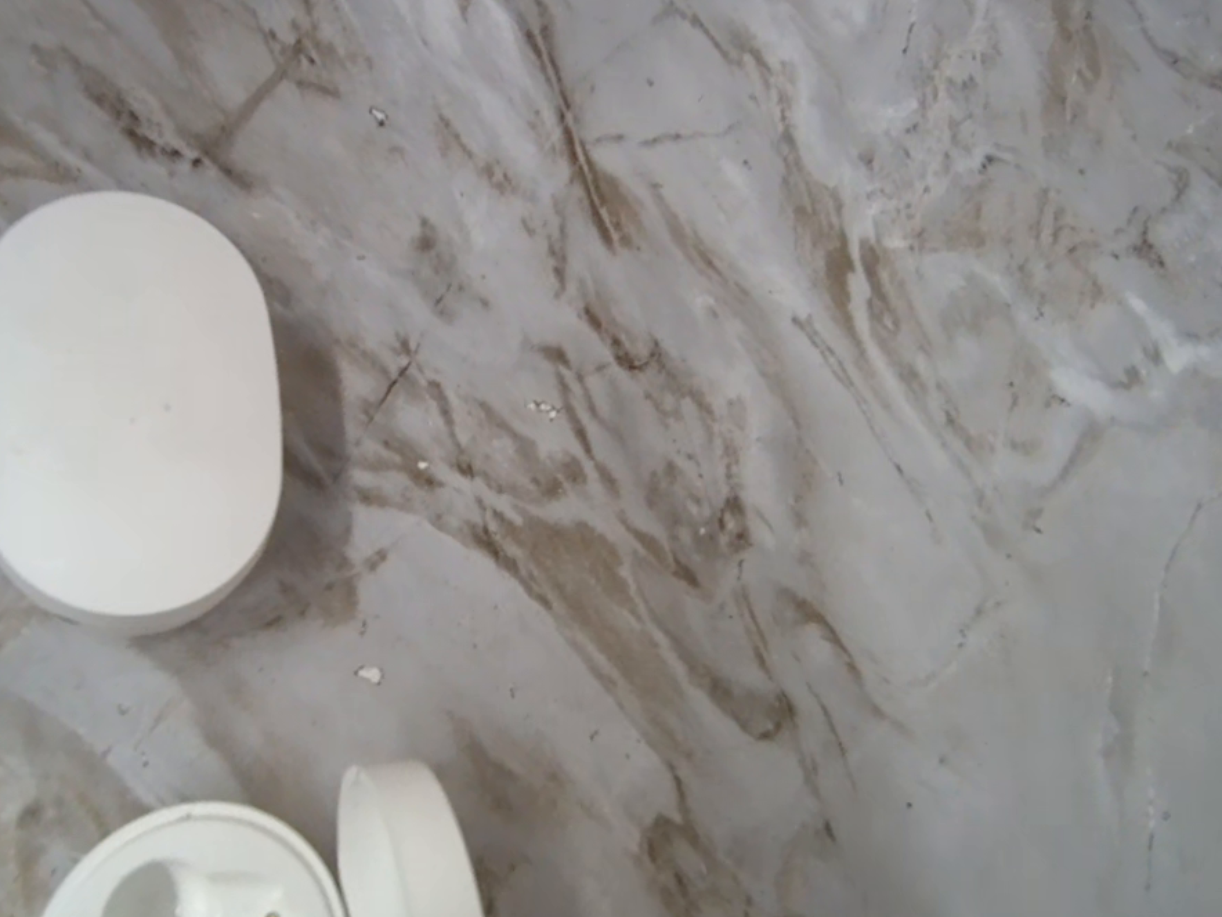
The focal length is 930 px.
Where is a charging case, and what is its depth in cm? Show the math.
Location: (120, 327)
Opposite edges: (115, 194), (132, 633)
Apparent span = √((132 - 115)² + (633 - 194)²) = 439 px
True span ≈ 6.0 cm
Depth = focal length × true span / apparent span = 930 × 6.0 / 439 = 12.7 cm
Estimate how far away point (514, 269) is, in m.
0.189
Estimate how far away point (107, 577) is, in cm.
12.2
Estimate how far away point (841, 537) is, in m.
0.202
